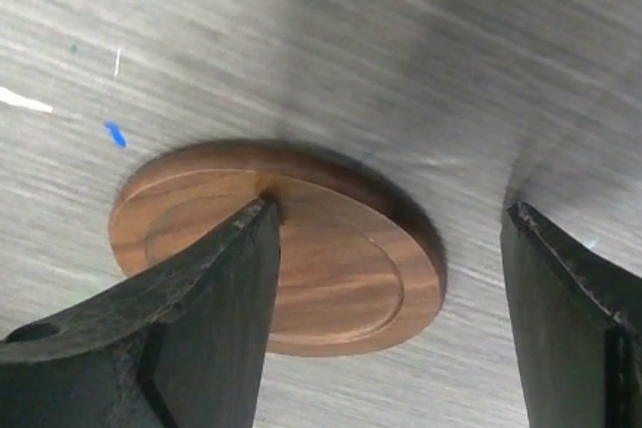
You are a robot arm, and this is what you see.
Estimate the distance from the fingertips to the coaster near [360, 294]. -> 3.4 cm.
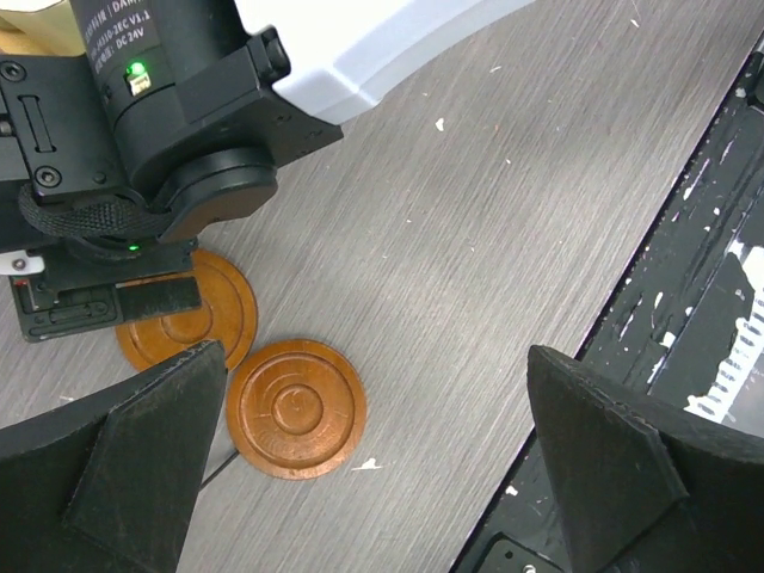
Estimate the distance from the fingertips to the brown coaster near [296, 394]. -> 27.3 cm.
